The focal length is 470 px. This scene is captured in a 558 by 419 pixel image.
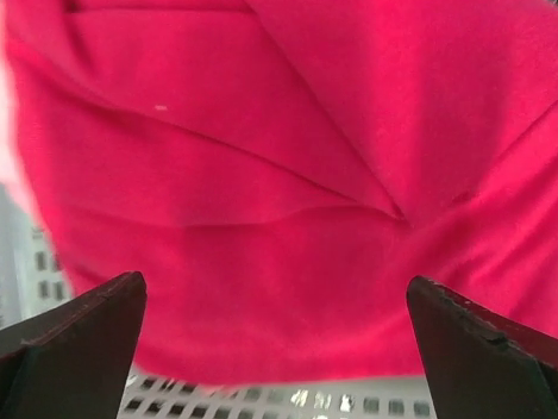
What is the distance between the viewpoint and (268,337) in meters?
0.179

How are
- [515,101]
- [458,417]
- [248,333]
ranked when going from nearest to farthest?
[458,417]
[515,101]
[248,333]

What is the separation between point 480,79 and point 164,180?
0.109 meters

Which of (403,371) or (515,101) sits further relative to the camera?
(403,371)

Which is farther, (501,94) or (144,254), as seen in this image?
(144,254)

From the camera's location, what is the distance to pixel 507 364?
84 mm

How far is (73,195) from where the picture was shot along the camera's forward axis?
0.175m

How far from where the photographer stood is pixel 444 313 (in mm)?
118

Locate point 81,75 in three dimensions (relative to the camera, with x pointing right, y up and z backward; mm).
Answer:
(-66, 44, -155)

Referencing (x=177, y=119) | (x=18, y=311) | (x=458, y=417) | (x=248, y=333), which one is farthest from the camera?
(x=18, y=311)

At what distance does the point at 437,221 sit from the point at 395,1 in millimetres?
70

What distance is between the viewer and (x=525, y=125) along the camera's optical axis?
0.438ft

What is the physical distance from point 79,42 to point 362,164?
0.103 m

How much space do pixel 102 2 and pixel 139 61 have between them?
25 mm

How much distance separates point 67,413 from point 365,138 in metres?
0.109

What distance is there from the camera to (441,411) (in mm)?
118

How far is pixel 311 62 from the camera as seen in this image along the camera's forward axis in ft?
0.472

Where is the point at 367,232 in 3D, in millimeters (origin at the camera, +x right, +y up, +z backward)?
(31, -8, -163)

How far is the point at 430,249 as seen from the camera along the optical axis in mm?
161

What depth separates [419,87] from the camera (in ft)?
0.450

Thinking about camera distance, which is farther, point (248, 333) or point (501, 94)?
point (248, 333)

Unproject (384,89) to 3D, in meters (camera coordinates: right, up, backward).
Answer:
(0.032, 0.036, -0.140)

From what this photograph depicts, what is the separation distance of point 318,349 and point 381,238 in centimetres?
5.1
